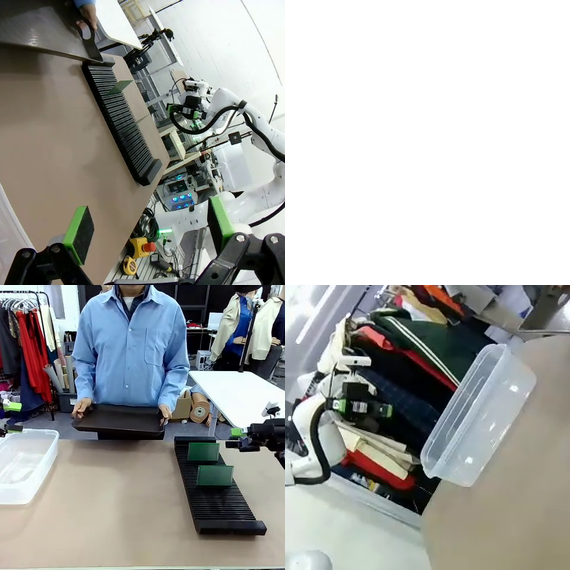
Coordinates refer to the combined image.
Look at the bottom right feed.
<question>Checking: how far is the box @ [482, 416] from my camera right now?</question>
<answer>Approximately 0.733 m.</answer>
